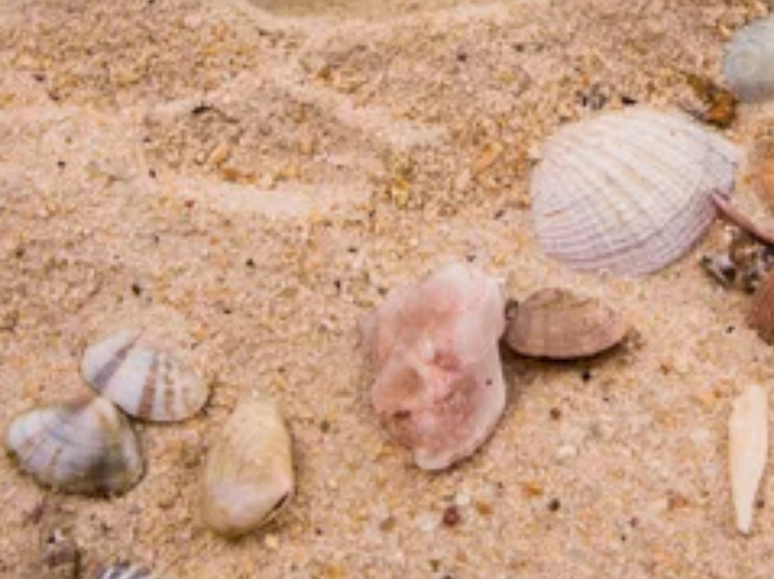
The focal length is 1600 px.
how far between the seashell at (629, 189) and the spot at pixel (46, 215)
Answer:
101 mm
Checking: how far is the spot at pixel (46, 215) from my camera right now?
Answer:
277 mm
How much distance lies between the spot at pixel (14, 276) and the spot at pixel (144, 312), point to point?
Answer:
24 mm
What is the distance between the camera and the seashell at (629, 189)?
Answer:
275 mm
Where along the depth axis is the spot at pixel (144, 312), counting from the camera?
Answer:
271 mm
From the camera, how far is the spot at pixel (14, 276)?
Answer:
273 mm
